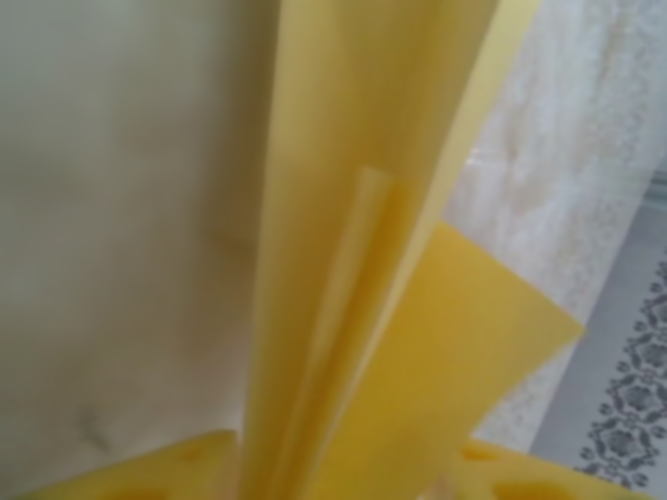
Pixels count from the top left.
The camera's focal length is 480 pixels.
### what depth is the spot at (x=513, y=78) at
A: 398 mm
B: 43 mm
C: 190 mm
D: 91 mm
C

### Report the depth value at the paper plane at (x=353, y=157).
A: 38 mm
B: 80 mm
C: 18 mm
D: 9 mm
B

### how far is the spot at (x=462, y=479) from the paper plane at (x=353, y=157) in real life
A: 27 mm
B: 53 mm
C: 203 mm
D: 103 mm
B

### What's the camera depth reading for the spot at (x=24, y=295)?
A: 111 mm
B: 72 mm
B

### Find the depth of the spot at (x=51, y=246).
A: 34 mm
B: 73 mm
B

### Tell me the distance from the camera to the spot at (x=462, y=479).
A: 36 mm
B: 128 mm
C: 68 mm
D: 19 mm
C

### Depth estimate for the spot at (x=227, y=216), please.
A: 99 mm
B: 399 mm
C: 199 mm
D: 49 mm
A

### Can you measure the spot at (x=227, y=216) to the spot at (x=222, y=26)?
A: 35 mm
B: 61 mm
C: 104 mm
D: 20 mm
A

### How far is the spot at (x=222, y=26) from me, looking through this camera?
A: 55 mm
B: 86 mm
B

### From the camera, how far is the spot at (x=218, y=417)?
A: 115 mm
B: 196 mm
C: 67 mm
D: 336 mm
A

